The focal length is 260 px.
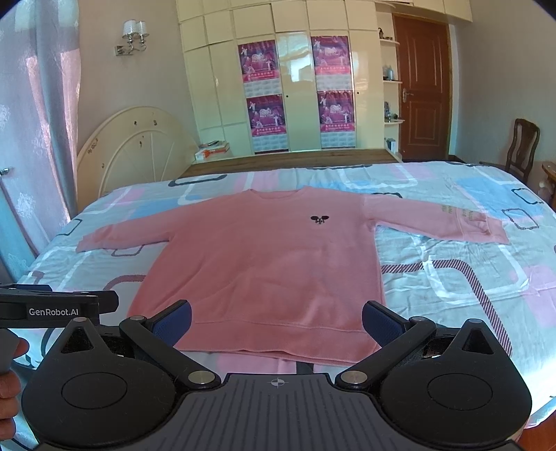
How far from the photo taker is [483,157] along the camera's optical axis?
2256mm

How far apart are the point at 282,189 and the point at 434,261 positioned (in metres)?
0.501

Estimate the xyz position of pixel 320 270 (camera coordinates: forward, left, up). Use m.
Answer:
(0.480, -0.080, -0.058)

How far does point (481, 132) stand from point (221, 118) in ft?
10.079

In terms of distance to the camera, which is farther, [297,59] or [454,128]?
[454,128]

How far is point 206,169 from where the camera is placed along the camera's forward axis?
225.2cm

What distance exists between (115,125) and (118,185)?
0.400 metres

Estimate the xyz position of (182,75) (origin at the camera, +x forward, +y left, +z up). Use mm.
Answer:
(2189, 1004, 1735)

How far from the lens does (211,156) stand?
2.547 m

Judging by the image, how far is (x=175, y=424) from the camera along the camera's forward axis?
0.127ft

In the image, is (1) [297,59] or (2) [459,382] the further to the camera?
(1) [297,59]

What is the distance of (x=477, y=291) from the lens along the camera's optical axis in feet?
1.207

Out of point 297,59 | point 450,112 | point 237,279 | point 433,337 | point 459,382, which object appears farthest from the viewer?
point 450,112

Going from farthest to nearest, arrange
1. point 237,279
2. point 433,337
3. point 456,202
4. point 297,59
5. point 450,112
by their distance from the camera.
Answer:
point 450,112, point 297,59, point 456,202, point 237,279, point 433,337

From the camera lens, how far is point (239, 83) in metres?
2.346

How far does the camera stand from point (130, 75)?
140.5 cm

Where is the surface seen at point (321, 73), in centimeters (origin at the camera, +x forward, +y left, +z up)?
(223.2, -44.5, 171.1)

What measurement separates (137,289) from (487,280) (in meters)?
0.726

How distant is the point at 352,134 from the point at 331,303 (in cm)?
262.5

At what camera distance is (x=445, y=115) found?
2655 mm

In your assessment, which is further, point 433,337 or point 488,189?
point 488,189

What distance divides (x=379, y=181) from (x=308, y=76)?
2126 millimetres

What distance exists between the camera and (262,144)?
8.935 feet
